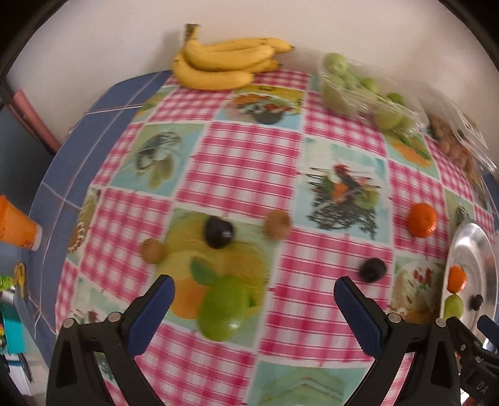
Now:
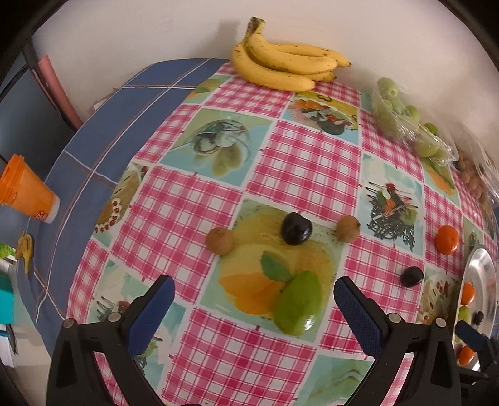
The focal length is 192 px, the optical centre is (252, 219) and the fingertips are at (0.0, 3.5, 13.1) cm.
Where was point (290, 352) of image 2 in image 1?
[229, 357]
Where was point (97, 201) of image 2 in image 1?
[67, 226]
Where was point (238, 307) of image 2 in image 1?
[174, 311]
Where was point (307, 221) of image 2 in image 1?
[225, 222]
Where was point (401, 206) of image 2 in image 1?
[356, 188]
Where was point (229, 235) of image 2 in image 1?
[156, 245]
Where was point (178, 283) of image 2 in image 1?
[126, 292]
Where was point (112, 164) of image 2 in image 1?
[77, 191]
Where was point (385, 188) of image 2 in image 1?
[333, 172]
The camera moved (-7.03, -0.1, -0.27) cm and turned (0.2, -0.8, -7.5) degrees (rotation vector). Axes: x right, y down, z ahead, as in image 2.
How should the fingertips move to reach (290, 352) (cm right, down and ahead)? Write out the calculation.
Same point in image 1: (229, 357)
Lens distortion: too large to triangulate
Depth by eye ≈ 14.3 cm
Right of the camera ≈ 3.4 cm
Down from the camera ≈ 12.1 cm
From the fingertips = (right, down, depth) − fingertips = (3.4, 12.1, 14.3) − (0.0, 3.5, 13.1) = (3.4, 8.6, 1.2) cm
Would the fingertips close on that exact spot? no
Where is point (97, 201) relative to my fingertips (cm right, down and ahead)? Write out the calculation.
Same point in image 1: (67, 226)
Lens distortion: too large to triangulate
Depth by eye ≈ 20.2 cm
Right of the camera ≈ -21.7 cm
Down from the camera ≈ -2.5 cm
From the fingertips = (right, down, depth) − fingertips = (-21.7, -2.5, 20.2) − (0.0, 3.5, 13.1) = (-21.7, -6.0, 7.1) cm
Would the fingertips close on that exact spot? no
